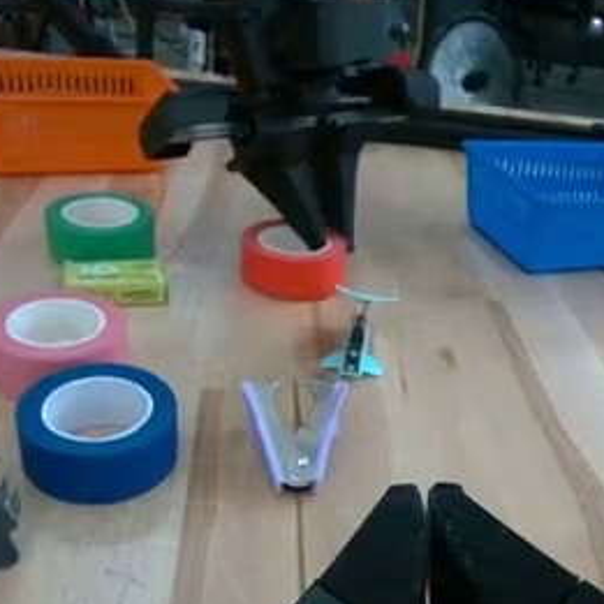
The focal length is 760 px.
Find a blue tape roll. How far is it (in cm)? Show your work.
Pixel: (98, 413)
Edges: (19, 433), (177, 433)
Apparent size = 177 − 19 = 158 px
Actual size ≈ 5.6 cm
Depth = focal length × actual size / apparent size = 760 × 5.6 / 158 = 26.9 cm
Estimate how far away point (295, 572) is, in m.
0.271
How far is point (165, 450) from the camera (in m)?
0.295
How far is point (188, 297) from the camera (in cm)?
42.1
